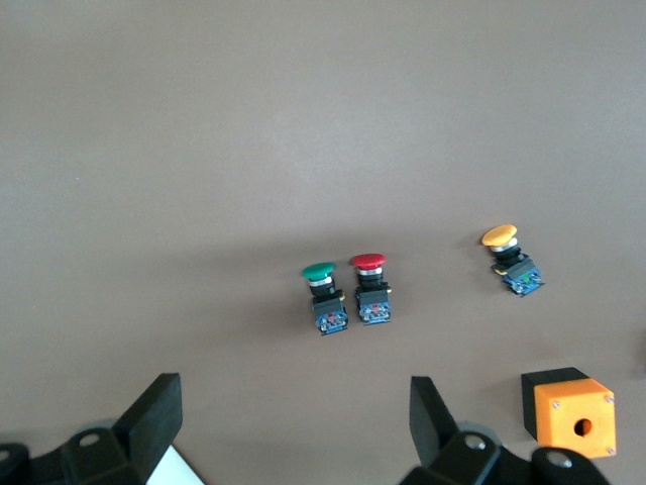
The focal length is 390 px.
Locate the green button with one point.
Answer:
(323, 297)

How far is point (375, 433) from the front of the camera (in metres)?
0.50

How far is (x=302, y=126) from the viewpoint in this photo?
44.6 centimetres

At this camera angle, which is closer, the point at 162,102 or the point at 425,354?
the point at 162,102

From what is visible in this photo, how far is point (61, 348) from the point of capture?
0.47 meters

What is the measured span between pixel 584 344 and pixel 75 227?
64.0cm

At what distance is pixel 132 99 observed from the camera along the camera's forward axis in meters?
0.44

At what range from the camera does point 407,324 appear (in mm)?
481

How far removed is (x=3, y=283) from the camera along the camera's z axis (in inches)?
18.15

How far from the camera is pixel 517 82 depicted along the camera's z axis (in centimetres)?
44.5

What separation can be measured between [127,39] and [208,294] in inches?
11.83

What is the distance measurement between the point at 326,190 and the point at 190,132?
169 mm

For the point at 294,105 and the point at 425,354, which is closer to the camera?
the point at 294,105

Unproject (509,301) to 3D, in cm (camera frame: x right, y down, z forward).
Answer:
(22.7, 7.1, 48.0)

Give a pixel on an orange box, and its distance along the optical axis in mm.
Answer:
[567,405], 434 mm

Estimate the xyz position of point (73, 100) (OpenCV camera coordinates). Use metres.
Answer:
(-0.285, -0.162, 0.436)

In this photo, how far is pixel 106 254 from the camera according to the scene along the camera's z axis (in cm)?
46.0

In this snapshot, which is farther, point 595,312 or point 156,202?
point 595,312

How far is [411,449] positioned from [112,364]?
1.289 ft
